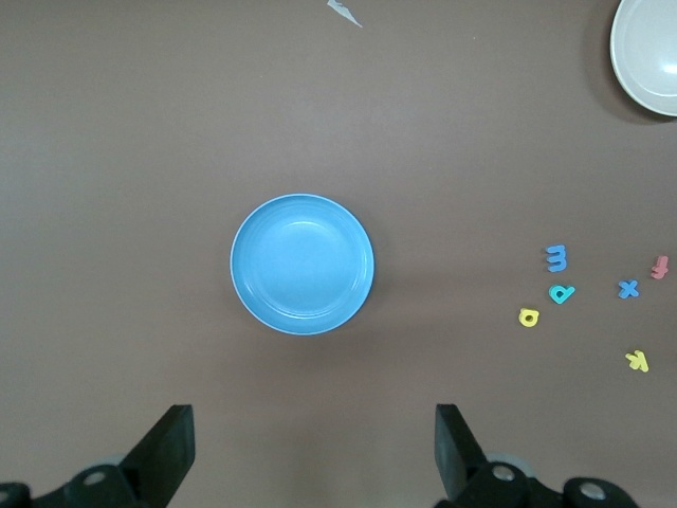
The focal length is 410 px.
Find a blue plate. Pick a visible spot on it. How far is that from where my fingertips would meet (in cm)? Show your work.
Where the fingertips would meet: pixel (315, 413), depth ≈ 16.4 cm
Blue plate: pixel (302, 254), depth ≈ 58.0 cm
Forward = object depth − fingertip depth = 58.0 − 16.4 = 41.6 cm
Right of the fingertips ≈ -4.6 cm
Down from the fingertips ≈ -6.8 cm
Distance = √(forward² + right² + down²) = √(41.6² + (-4.6)² + (-6.8)²) = 42.4 cm
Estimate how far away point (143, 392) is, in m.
0.625
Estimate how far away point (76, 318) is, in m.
0.607
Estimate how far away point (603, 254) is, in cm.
57.5
